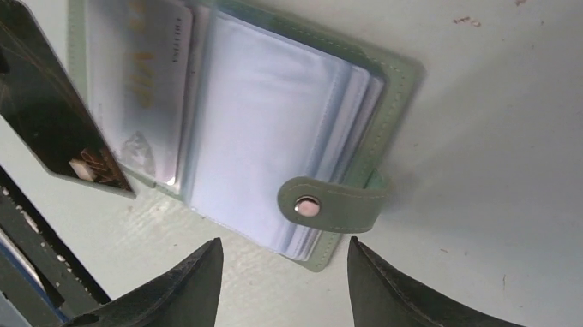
Query: To get the black VIP credit card at pixel (31,92) out of the picture by the shortest sideways route, do I slide it left or right?
Result: left
Query: After a vertical flip (top swapped with bottom), which half of the image would the black VIP credit card at pixel (31,92) be in, left or right?
Result: left
Query: If a printer prints this photo starting from its bottom edge, which of the black VIP credit card at pixel (31,92) or the pale VIP card at pixel (139,29) gets printed first?
Result: the black VIP credit card
Query: For a person standing where the camera is and facing the same way, which hand, left or right, is nearer to the pale VIP card at pixel (139,29)?
Result: left
